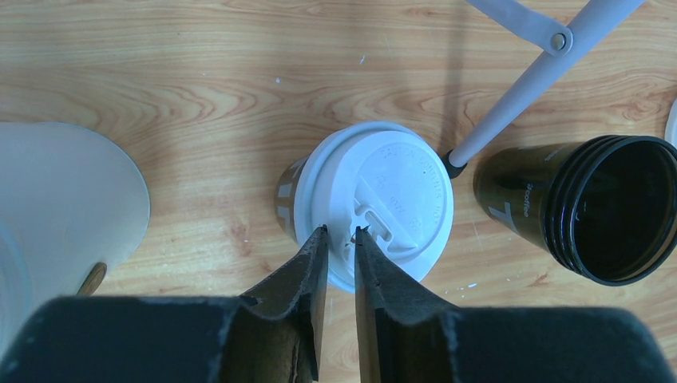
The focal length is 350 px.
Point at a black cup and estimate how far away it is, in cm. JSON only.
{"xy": [610, 223], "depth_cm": 23.8}
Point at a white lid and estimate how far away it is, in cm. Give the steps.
Location: (374, 183)
Endpoints: (298, 217), (451, 191)
Size in the image = √((451 − 298)² + (217 − 191)²) = 155 px
True size ≈ 7.7 cm
Distance = focal length × true size ÷ size in the image = 350 × 7.7 ÷ 155 = 17.4 cm
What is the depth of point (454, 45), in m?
0.270
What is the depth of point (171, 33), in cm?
22.4
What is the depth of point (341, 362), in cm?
29.7
